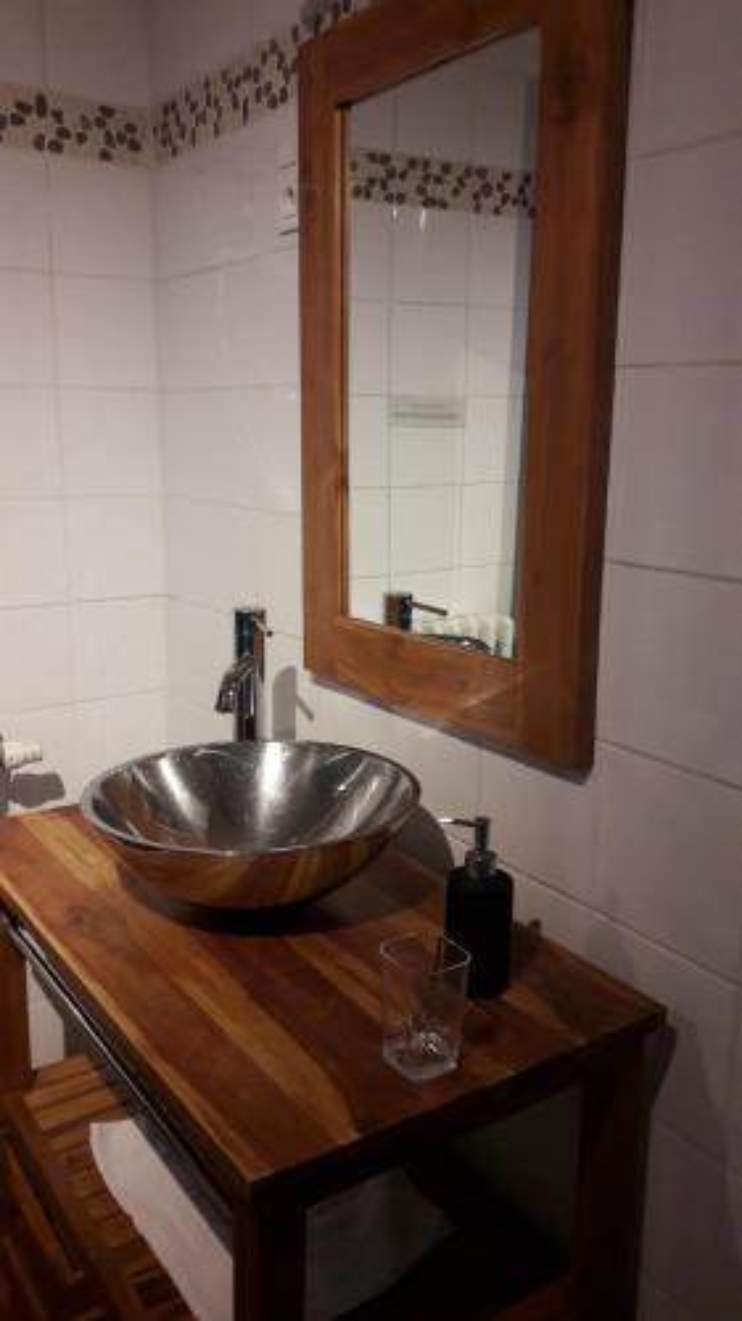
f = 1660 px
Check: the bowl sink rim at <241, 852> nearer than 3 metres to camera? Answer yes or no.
yes
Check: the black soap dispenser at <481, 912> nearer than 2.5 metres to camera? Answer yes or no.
yes
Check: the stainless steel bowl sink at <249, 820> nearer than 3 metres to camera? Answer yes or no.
yes
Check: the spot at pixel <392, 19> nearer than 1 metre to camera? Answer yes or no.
no
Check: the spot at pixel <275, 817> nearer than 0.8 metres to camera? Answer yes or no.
no
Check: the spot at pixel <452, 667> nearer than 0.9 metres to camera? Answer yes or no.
no
